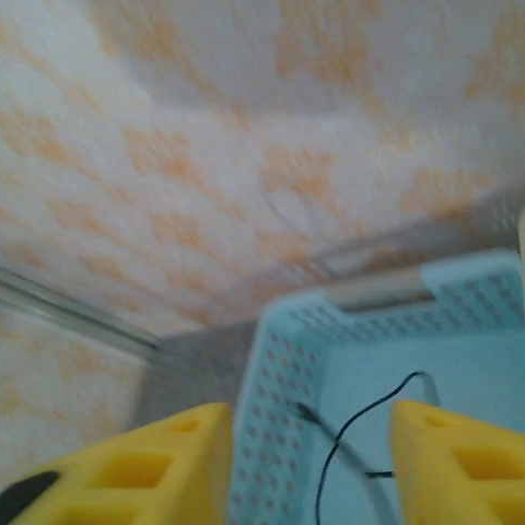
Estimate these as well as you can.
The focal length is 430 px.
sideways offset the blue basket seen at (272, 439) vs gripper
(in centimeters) 2.8 cm left
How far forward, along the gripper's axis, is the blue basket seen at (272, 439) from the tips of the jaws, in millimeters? ~166 mm
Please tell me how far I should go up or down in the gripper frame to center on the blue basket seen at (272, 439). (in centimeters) 19.6 cm down
